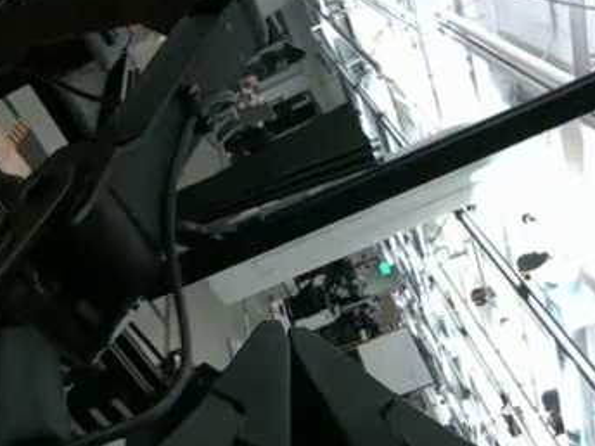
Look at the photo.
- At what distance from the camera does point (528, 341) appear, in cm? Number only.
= 477.8
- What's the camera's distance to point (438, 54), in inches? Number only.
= 185.4
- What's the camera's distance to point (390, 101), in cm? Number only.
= 486.5
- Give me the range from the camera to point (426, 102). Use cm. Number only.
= 479.1
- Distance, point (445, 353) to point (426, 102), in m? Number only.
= 2.102
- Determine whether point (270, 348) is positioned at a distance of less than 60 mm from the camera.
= No
